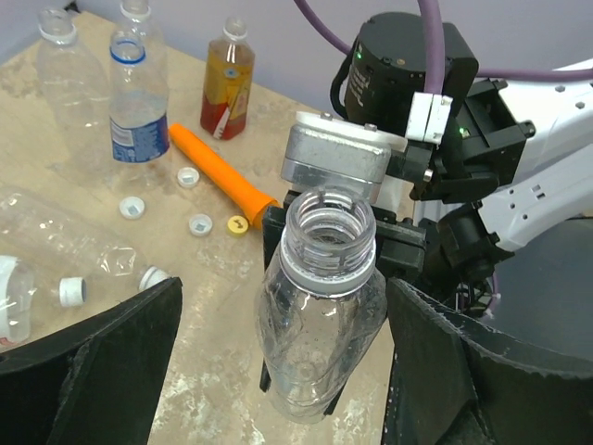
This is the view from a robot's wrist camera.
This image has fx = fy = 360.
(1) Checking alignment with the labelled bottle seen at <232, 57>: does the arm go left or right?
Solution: From what I can see, left.
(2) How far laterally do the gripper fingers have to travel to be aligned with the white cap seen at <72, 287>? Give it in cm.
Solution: 22.8 centimeters to the left, roughly.
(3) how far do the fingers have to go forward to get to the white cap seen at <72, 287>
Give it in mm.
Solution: About 119 millimeters, forward only.
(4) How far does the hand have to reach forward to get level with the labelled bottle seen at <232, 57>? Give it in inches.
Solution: The labelled bottle seen at <232, 57> is 16.2 inches ahead.
